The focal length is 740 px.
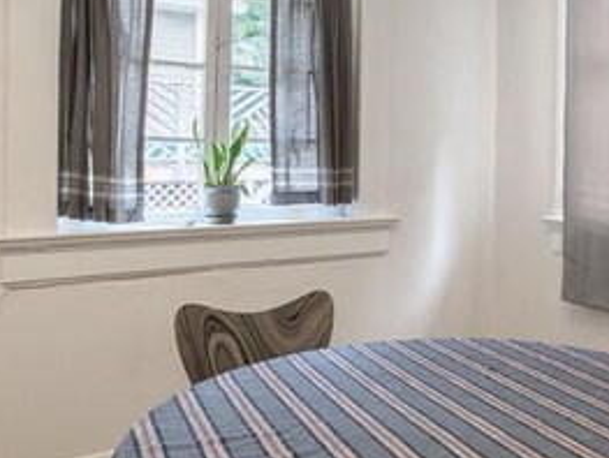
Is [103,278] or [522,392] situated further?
[103,278]

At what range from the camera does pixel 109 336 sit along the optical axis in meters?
2.62

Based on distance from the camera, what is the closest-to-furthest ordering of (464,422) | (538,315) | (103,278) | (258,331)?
(464,422)
(258,331)
(103,278)
(538,315)

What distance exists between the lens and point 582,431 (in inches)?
51.4

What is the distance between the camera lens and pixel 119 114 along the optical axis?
2549 mm

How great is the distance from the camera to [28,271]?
8.08 feet

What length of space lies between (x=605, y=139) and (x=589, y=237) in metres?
0.38

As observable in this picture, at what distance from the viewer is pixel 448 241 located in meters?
3.24

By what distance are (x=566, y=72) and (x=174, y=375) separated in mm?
1870

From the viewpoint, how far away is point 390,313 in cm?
312

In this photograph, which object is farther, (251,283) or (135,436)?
(251,283)

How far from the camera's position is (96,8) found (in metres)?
2.47

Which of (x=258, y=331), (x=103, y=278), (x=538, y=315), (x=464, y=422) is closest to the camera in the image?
(x=464, y=422)

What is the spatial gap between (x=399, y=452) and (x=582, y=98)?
6.34 ft

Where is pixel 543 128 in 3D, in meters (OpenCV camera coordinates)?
(1.03, -0.43, 3.03)

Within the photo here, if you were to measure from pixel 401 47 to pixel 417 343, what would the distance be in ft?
5.05

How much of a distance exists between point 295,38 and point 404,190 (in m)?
0.79

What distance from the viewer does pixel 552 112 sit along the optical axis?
2975mm

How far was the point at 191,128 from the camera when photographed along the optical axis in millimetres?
2743

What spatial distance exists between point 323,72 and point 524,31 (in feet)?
3.13

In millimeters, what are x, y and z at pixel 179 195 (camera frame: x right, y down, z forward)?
(-433, -131, 2785)

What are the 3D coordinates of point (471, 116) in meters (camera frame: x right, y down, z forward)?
(0.76, -0.51, 3.24)

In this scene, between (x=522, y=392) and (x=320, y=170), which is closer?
(x=522, y=392)
